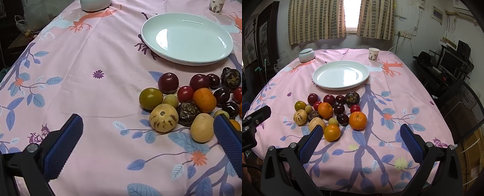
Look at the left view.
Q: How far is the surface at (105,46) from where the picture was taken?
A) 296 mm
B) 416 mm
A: B)
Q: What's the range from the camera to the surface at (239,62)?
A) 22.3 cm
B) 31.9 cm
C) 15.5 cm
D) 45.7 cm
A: B)
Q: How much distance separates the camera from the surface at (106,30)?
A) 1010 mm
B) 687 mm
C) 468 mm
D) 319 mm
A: C)
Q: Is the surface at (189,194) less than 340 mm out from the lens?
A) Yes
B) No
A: A)
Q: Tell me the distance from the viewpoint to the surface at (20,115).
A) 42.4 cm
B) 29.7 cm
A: B)
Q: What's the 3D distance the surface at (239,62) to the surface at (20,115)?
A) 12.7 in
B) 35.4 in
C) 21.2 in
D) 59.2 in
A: C)
